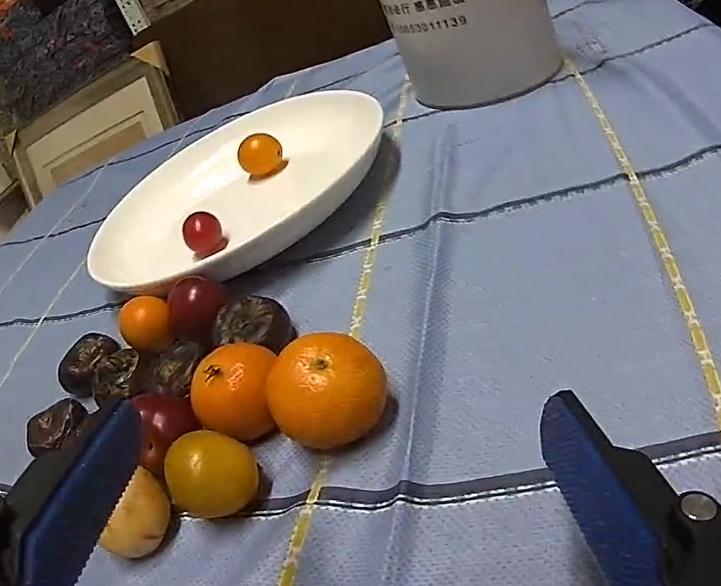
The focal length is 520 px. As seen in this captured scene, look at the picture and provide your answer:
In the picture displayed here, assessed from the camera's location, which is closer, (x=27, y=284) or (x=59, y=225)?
(x=27, y=284)

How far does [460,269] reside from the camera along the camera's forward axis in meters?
0.261

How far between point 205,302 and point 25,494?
0.205m

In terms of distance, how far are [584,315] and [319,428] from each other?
4.65 inches

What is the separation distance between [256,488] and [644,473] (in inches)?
6.05

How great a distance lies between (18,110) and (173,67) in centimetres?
69.9

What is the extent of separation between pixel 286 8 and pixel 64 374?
106.8 cm

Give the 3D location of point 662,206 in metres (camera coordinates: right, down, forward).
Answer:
(0.153, -0.041, 0.231)

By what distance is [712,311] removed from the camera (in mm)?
178

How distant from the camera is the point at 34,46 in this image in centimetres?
126.0

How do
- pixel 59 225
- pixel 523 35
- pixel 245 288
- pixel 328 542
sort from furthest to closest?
pixel 59 225, pixel 523 35, pixel 245 288, pixel 328 542

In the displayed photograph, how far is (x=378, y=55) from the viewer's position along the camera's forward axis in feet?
1.920

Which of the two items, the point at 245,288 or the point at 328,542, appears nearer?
the point at 328,542

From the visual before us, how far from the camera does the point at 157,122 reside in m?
1.230

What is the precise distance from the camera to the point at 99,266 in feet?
1.179

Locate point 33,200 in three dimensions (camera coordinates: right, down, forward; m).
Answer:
(-1.021, -0.274, 1.390)

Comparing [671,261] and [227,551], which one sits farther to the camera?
[671,261]

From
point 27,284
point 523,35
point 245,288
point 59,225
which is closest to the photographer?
point 245,288

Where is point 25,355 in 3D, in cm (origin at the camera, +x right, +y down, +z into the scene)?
(-27.9, 5.7, 37.4)

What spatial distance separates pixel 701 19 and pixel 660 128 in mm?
178

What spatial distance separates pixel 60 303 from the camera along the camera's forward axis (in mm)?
417

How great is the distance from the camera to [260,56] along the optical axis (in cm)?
115.9

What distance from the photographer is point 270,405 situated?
0.201 meters
